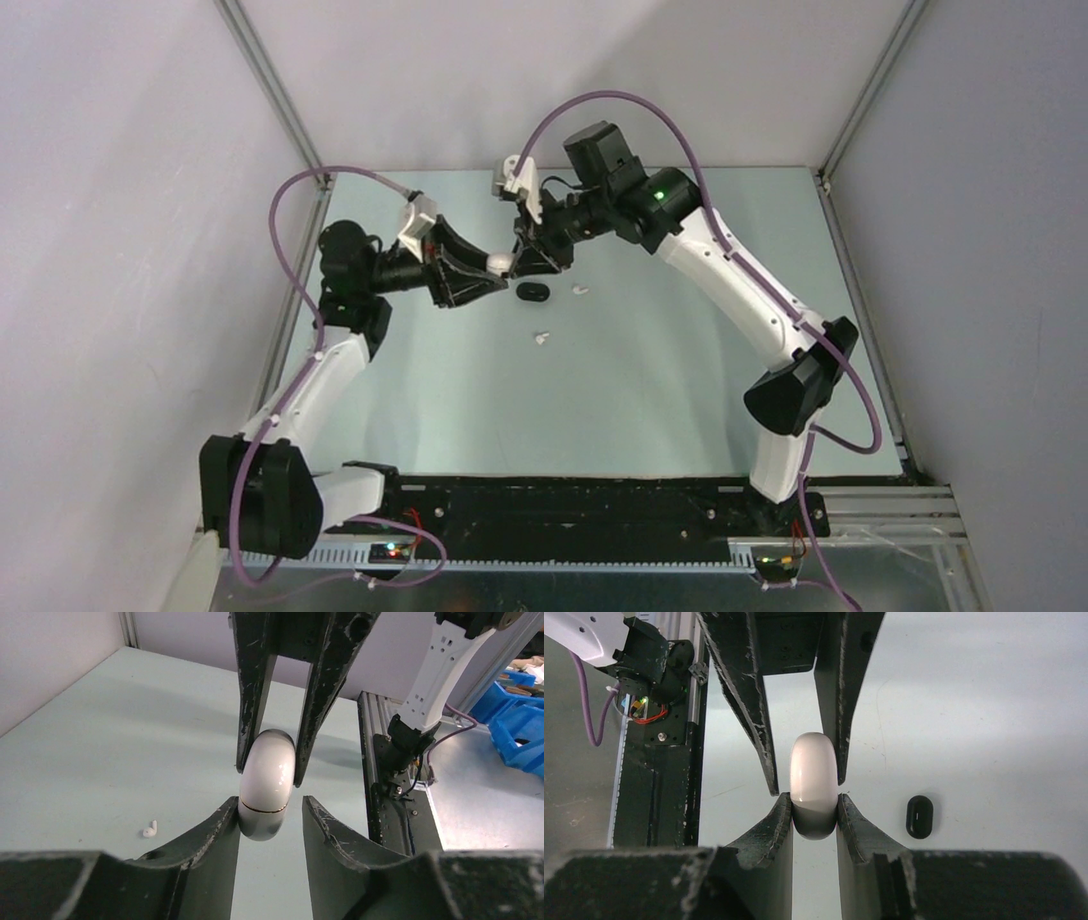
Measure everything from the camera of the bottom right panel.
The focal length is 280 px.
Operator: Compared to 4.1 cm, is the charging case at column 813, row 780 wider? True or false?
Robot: false
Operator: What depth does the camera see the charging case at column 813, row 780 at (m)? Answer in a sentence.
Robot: The z-distance from the camera to the charging case at column 813, row 780 is 0.123 m.
